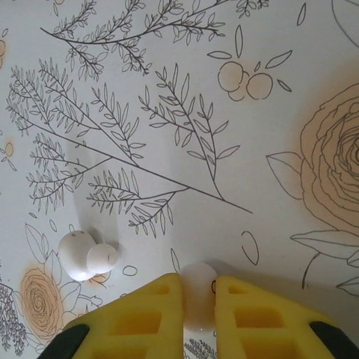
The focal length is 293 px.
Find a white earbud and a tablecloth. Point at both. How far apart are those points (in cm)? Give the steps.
White earbud: at (198, 301), depth: about 9.1 cm
Tablecloth: at (290, 112), depth: about 8.4 cm
Gap in the image plane: about 6.3 cm
Depth gap = 9.1 - 8.4 = 0.7 cm
Distance = sqrt(gap in the image plane^2 + depth gap^2) = sqrt(6.3^2 + 0.7^2) = 6.3 cm
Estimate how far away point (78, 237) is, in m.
0.124
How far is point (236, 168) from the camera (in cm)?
9.3
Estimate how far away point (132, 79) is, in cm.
11.5
